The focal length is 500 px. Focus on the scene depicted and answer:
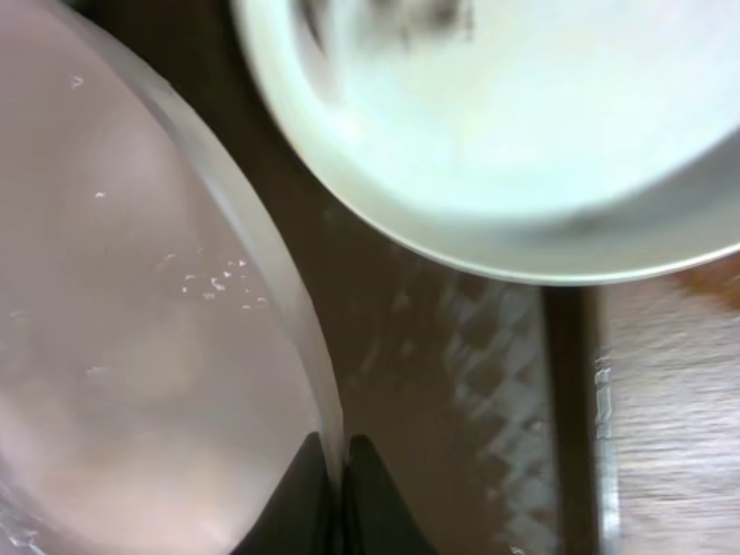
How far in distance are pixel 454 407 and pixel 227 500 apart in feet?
0.29

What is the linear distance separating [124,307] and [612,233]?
14.9 cm

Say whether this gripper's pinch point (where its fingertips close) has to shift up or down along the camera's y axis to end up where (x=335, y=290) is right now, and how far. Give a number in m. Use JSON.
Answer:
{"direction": "up", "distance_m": 0.030}

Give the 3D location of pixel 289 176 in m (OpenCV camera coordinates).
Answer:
(-0.028, -0.035, 0.173)

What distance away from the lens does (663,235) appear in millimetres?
167

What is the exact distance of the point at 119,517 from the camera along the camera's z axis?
0.13 metres

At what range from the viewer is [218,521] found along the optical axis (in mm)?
124

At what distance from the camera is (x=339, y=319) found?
17.9 centimetres

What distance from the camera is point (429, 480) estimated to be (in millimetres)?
187

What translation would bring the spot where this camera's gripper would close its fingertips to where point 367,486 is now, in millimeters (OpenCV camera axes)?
(6, -5, -24)

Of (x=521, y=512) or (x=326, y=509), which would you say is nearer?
(x=326, y=509)

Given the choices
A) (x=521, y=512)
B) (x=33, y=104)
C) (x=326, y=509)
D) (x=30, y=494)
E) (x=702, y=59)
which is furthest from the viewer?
(x=521, y=512)

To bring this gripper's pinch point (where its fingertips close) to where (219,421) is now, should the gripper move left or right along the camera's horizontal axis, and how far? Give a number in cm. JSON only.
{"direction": "left", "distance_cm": 3.0}

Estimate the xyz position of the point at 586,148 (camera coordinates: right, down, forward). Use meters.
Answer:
(0.070, -0.042, 0.166)

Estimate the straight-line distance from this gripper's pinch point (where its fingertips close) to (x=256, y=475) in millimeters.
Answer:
33

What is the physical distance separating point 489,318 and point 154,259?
112 millimetres

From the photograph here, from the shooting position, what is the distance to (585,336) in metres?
0.18

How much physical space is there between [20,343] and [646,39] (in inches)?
8.08

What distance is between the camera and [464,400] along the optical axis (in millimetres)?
181

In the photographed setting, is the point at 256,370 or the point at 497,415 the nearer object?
the point at 256,370

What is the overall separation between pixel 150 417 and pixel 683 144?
0.18 meters

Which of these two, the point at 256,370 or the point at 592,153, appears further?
the point at 592,153

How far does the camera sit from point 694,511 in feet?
0.60

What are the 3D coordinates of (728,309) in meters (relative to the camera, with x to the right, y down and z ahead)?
(0.118, 0.010, 0.172)

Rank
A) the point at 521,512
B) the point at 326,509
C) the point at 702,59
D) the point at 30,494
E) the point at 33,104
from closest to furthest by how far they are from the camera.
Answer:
the point at 326,509
the point at 33,104
the point at 30,494
the point at 702,59
the point at 521,512

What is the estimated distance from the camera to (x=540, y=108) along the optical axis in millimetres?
165

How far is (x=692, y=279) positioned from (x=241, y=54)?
169mm
